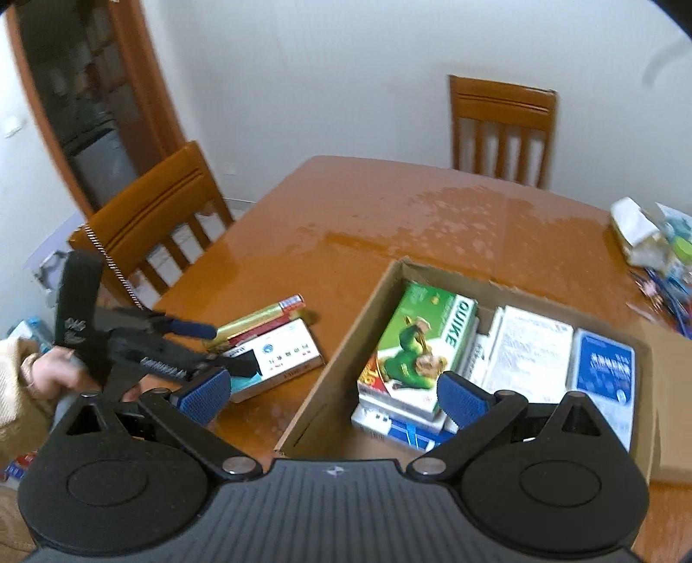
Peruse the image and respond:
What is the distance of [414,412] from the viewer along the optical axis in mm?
250

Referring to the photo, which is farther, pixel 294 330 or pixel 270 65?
pixel 270 65

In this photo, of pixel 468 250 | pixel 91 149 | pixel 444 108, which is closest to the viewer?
pixel 468 250

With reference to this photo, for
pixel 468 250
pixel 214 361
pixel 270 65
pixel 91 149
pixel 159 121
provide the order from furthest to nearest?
1. pixel 91 149
2. pixel 159 121
3. pixel 270 65
4. pixel 468 250
5. pixel 214 361

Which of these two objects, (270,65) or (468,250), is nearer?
(468,250)

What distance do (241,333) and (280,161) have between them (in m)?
1.467

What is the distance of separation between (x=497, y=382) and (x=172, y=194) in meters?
0.740

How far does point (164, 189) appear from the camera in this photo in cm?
64.8

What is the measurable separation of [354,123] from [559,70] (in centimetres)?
87.7

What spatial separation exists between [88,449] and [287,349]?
0.318 metres

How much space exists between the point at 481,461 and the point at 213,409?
0.306 feet

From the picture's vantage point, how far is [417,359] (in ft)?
0.884

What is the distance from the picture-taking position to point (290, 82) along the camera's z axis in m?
1.217

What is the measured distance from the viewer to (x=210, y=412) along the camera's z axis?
0.108 metres

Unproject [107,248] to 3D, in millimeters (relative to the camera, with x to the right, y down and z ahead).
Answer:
(-471, -103, 545)

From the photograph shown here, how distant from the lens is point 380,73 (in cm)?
101.4

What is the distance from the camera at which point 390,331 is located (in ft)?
0.961

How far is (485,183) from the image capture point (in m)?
0.591

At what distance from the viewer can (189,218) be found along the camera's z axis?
2.384 ft

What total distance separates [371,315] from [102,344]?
0.233 meters

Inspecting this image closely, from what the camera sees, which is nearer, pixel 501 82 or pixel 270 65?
pixel 501 82

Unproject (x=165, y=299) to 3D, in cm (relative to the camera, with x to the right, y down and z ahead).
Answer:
(-28.9, 0.2, 50.2)

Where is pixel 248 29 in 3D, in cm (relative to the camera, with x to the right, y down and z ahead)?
(-39.1, -123.0, 106.1)
